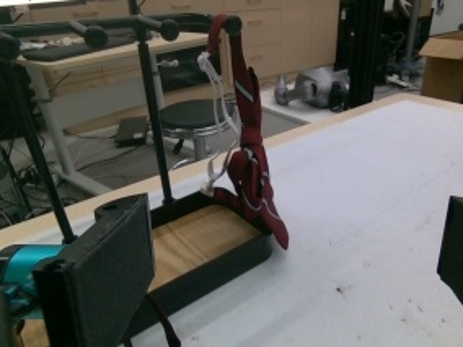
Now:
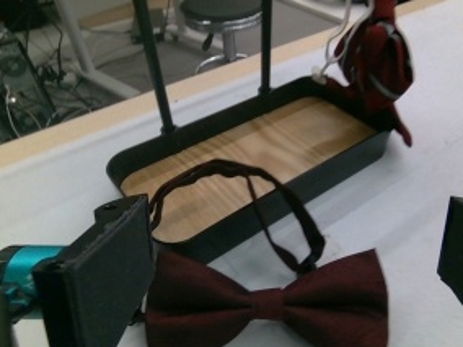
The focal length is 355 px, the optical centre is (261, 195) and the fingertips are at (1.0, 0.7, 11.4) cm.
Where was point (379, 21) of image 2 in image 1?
[244, 147]
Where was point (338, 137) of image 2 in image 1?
[228, 241]
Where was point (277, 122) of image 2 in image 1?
[179, 229]
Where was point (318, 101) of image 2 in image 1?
[221, 209]
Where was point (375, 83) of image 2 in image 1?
[244, 197]
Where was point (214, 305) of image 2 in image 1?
out of view
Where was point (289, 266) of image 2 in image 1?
out of view
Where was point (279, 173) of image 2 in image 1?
[164, 278]
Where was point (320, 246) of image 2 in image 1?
out of view
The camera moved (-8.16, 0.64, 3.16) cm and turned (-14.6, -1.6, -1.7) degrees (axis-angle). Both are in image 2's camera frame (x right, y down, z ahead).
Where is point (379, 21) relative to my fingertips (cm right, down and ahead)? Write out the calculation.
Match in image 1: (244, 147)
Lens distortion: small
Corrected for the turn = (244, 147) rotated by (14.6, 1.6, 1.7) degrees = (256, 49)
Parallax in x = 256 - 379 = -123 px
Pixels from centre = 256 - 261 = -5 px
Depth = (focal length * move right - pixels from centre * move ahead) / parallax = (355 * (-8.16) - (-5) * 3.16) / (-123) = (-2896.8 - (-15.8)) / (-123) = -2881 / (-123) = 23.4 cm
Right of the camera = (x - centre x) * depth / focal length = (379 - 261) * 23.4 / 355 = 7.8 cm
Down from the camera = (y - centre y) * depth / focal length = (21 - 195) * 23.4 / 355 = -11.5 cm
From the fingertips = (right, down, depth) - fingertips = (7.8, -11.5, 23.4) - (1.0, 0.7, 11.4) = (6.8, -12.2, 12.0) cm
Between the fingers? no
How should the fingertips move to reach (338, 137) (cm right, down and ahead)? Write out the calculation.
Match in image 1: (228, 241)
Lens distortion: small
Corrected for the turn = (228, 241) rotated by (14.6, 1.6, 1.7) degrees = (238, 149)
Parallax in x = 238 - 338 = -100 px
Pixels from centre = 238 - 261 = -23 px
Depth = (focal length * move right - pixels from centre * move ahead) / parallax = (355 * (-8.16) - (-23) * 3.16) / (-100) = (-2896.8 - (-72.68)) / (-100) = -2824.12 / (-100) = 28.2 cm
Right of the camera = (x - centre x) * depth / focal length = (338 - 261) * 28.2 / 355 = 6.1 cm
Down from the camera = (y - centre y) * depth / focal length = (137 - 195) * 28.2 / 355 = -4.6 cm
From the fingertips = (right, down, depth) - fingertips = (6.1, -4.6, 28.2) - (1.0, 0.7, 11.4) = (5.1, -5.3, 16.8) cm
Between the fingers? no
